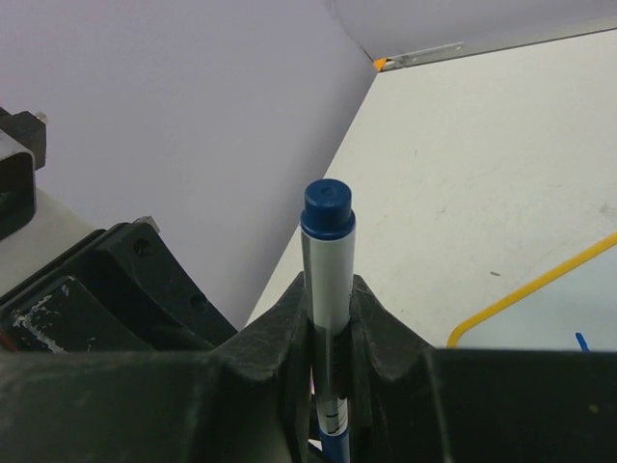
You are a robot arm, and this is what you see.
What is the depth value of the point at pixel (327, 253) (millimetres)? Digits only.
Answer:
87
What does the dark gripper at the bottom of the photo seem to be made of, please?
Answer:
Black plastic or rubber
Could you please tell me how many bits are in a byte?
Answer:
Eight bits
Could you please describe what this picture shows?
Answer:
A dark gripper holds an upright white and blue marker-like object above a pale surface, with a yellow-edged item off to the right and a plain grey area behind.
